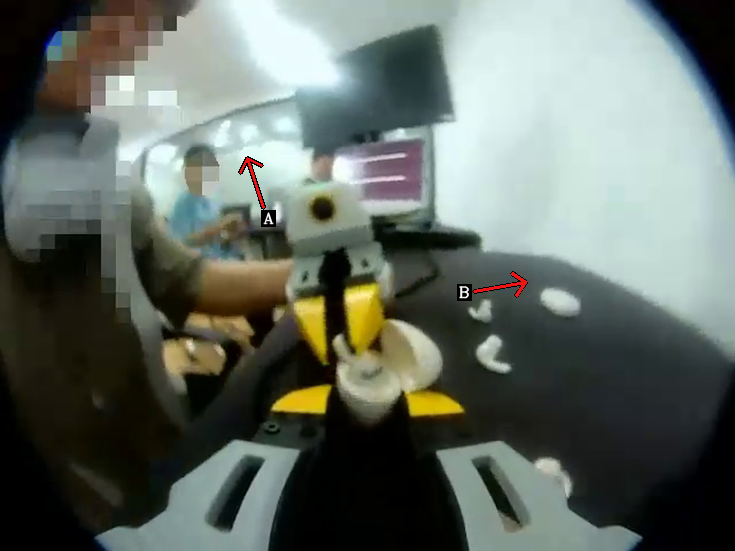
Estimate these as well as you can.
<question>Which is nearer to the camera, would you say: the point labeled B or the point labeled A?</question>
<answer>the point labeled B</answer>
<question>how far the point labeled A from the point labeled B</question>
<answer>317.1 cm</answer>
